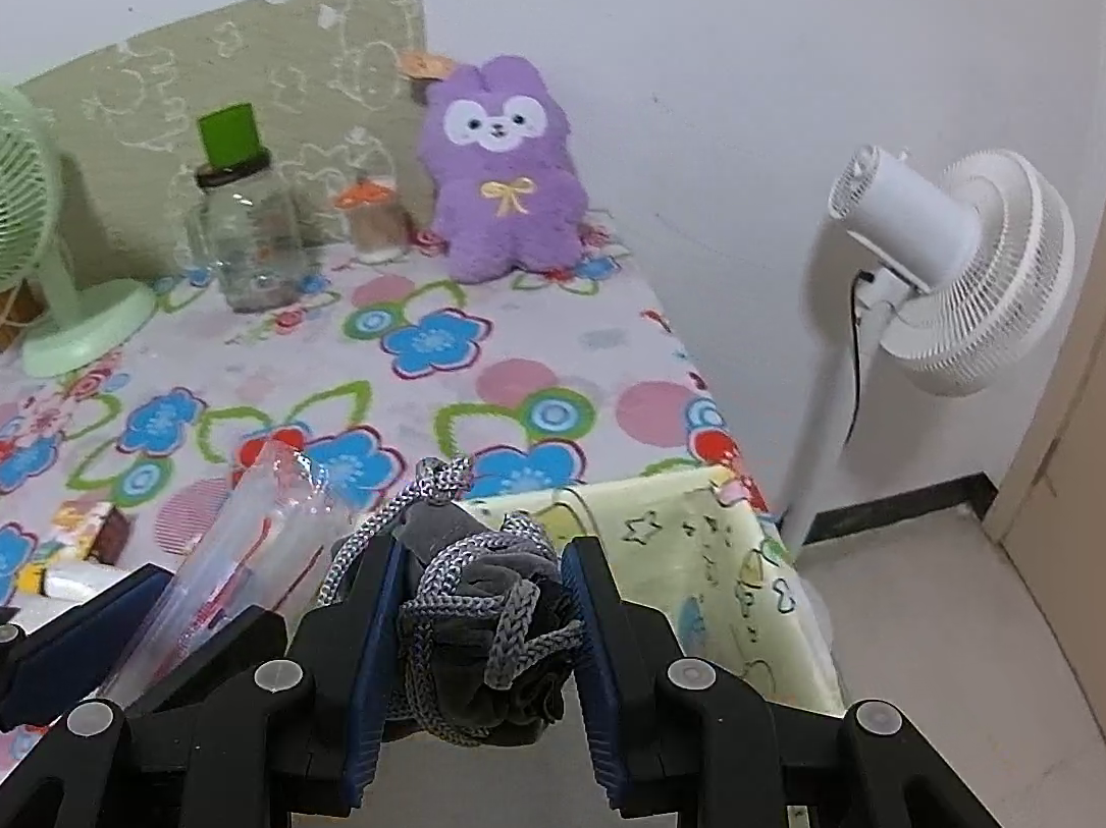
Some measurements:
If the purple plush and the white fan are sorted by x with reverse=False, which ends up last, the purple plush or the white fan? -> the white fan
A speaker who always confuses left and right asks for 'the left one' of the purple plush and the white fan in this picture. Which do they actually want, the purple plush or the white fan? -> the white fan
